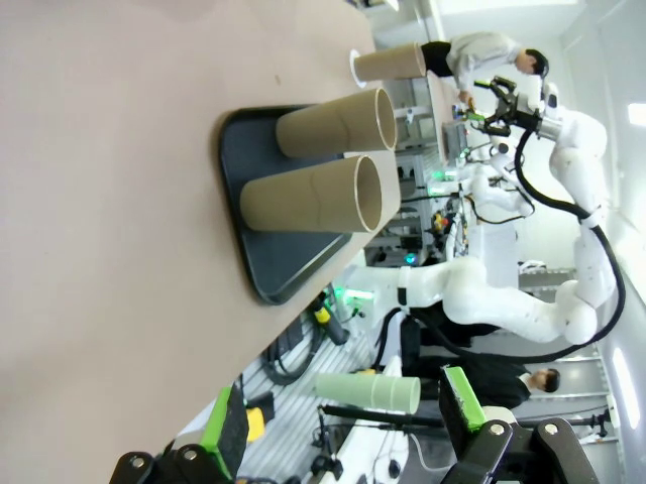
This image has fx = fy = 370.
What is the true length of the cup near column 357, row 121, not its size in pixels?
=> 16.8 centimetres.
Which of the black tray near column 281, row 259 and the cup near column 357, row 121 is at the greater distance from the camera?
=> The black tray.
